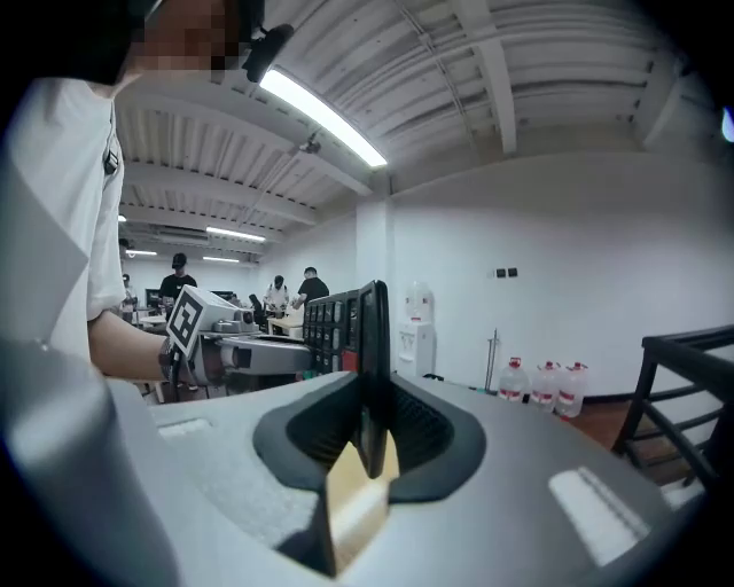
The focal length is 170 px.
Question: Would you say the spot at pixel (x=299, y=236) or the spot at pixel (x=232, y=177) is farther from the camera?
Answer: spot at pixel (x=299, y=236)

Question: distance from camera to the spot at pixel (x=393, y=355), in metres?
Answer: 2.01

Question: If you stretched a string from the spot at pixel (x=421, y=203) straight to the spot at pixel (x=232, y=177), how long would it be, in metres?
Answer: 2.68

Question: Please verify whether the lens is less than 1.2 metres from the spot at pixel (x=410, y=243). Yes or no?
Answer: no

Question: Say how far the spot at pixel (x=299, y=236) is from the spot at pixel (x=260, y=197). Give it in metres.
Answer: 1.59

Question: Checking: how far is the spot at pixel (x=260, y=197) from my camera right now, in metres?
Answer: 2.02

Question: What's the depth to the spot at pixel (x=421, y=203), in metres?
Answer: 1.93

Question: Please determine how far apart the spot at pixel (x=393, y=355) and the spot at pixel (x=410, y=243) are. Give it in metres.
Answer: 1.38

